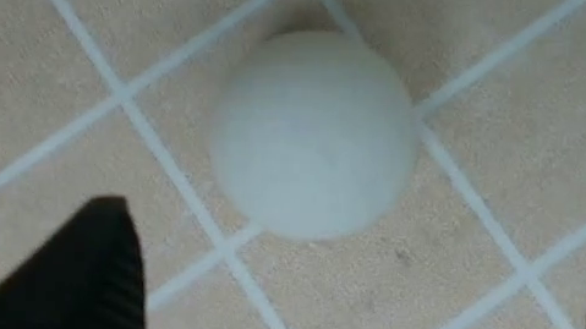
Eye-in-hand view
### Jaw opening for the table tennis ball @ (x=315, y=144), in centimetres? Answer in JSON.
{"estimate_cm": 3.7}

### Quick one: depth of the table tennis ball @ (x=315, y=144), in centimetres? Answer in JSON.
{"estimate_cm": 19.2}

